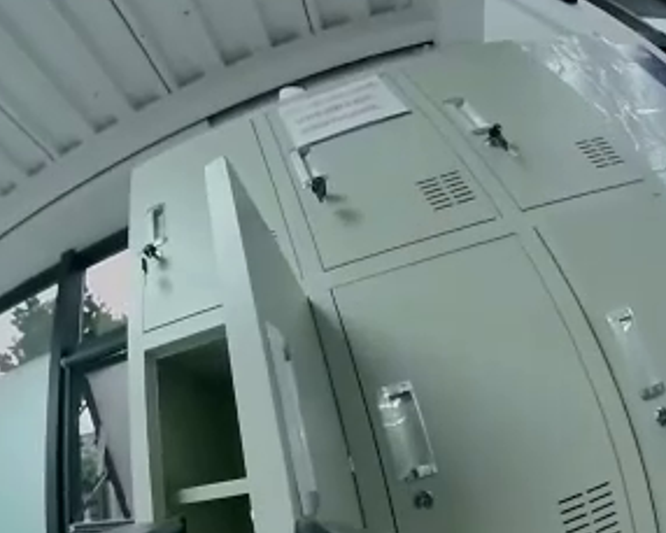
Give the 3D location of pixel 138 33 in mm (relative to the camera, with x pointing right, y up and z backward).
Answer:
(-772, 1084, -1333)

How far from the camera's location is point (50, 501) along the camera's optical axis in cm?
93.5

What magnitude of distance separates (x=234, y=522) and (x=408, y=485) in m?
0.354

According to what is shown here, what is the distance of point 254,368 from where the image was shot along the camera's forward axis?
6.44 inches

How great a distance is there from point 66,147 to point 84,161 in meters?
0.161

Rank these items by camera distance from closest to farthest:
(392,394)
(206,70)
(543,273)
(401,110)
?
(392,394) < (543,273) < (401,110) < (206,70)

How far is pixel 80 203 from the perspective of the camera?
1.577 meters

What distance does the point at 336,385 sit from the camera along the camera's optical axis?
41.5 cm

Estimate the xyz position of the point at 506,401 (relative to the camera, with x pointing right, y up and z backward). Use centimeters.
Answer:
(20.3, -14.2, -38.2)

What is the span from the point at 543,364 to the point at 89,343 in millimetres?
1692

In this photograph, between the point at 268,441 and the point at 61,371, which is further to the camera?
the point at 61,371

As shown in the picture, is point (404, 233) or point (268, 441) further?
point (404, 233)

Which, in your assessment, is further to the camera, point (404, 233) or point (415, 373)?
point (404, 233)

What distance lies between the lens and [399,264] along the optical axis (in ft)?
1.633

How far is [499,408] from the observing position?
37.9cm

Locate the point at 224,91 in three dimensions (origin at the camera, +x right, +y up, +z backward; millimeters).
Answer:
(-470, 853, -1614)

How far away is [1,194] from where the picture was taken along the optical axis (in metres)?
1.502

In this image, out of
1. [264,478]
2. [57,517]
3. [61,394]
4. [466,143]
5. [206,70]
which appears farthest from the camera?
[206,70]

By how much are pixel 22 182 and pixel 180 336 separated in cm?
193.7

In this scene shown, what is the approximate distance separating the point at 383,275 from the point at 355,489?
273mm

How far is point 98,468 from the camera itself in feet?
3.665

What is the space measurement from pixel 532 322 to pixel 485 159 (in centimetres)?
28.0

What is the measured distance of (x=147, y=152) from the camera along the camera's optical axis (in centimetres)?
157.4
